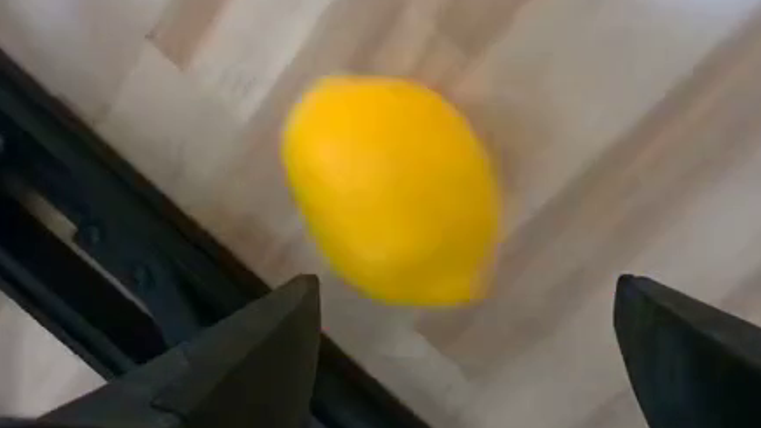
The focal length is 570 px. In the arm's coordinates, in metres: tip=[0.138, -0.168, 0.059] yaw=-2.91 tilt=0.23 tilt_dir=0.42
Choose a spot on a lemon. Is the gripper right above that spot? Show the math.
Lemon: pixel (391, 187)
Spot straight below the gripper: (502, 177)
Gap right in the picture ≈ -0.025 m
Gap up in the picture ≈ 0.009 m
Picture right, in the arm's axes = (cos(yaw), sin(yaw)) = (cos(-2.91), sin(-2.91)) = (-0.973, -0.230)
Picture up, in the arm's axes = (-sin(yaw), cos(yaw)) = (0.230, -0.973)
Move = gap right · picture right + gap up · picture up = -0.025 · (-0.973, -0.230) + 0.009 · (0.230, -0.973) = (0.026, -0.003) m
Target = tip + move = (0.138, -0.168) + (0.026, -0.003) = (0.164, -0.171) m
Length of the move = √(0.026² + (-0.003)²) = 0.026 m
Lined up (within 0.02 m)? 0.026 ≥ 0.02, so no
